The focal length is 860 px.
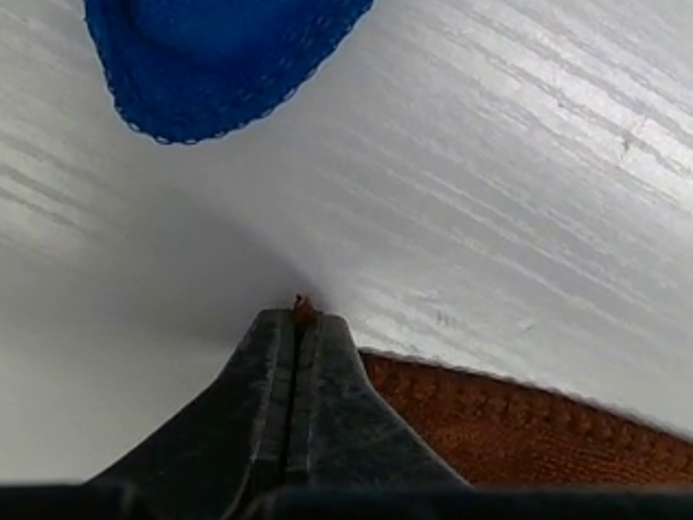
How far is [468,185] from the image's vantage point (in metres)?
0.144

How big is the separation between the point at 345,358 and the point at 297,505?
0.081 meters

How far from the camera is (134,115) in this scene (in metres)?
0.119

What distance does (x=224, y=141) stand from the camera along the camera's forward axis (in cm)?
13.5

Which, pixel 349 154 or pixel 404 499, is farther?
pixel 349 154

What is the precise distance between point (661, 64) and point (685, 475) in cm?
8.5

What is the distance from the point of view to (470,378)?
0.160m

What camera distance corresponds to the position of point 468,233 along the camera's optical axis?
0.484 ft

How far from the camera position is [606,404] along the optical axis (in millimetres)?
166

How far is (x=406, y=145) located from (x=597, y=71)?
33mm

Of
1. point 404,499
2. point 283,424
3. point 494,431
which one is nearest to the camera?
point 404,499

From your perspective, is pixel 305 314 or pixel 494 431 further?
pixel 494 431

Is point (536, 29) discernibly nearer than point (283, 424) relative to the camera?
No

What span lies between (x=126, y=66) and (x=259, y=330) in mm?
43

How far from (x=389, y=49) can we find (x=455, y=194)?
27 mm

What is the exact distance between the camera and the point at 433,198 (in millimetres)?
144

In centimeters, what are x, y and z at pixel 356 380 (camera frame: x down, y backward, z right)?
(1.5, -10.8, 0.1)

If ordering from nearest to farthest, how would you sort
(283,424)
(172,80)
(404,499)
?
(404,499), (283,424), (172,80)

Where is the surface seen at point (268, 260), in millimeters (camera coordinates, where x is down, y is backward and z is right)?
(0, -145, -13)

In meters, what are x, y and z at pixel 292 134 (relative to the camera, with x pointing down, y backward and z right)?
(-0.020, -0.136, -0.009)

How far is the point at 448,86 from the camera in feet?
0.448

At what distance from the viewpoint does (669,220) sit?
15.1 centimetres

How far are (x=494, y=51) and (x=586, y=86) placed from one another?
0.056 feet
